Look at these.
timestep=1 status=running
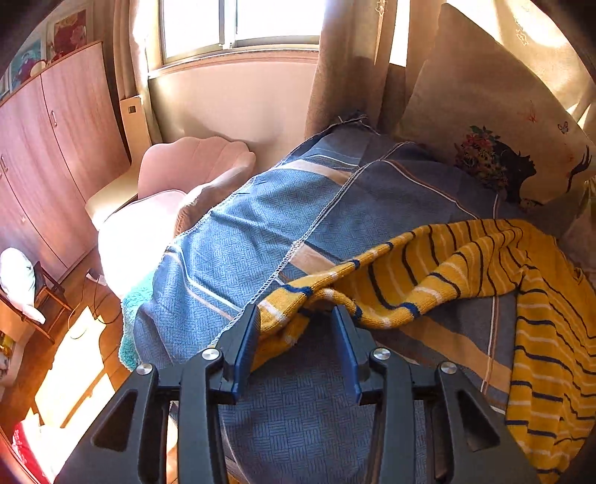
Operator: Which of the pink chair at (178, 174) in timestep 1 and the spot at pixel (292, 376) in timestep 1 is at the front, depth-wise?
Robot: The spot at pixel (292, 376) in timestep 1, by the look of it.
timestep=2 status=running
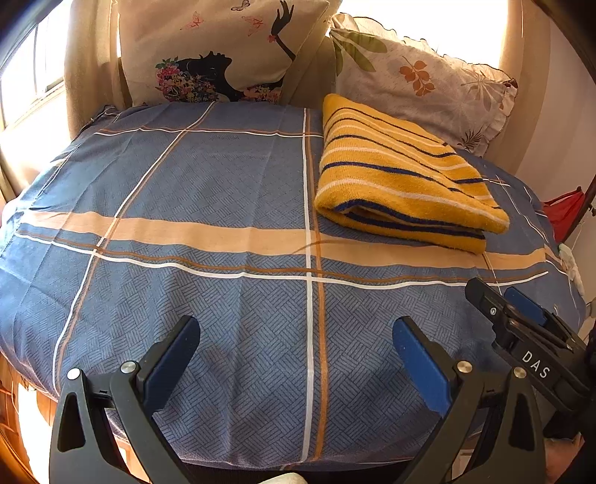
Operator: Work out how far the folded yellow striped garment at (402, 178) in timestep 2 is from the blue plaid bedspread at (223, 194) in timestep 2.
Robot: Roughly 6.3 inches.
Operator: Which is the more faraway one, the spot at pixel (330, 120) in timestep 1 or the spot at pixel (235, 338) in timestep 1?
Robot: That would be the spot at pixel (330, 120) in timestep 1.
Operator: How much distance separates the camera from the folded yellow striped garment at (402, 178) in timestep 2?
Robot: Around 6.7 inches.
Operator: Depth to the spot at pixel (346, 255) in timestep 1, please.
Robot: 8.4 inches.
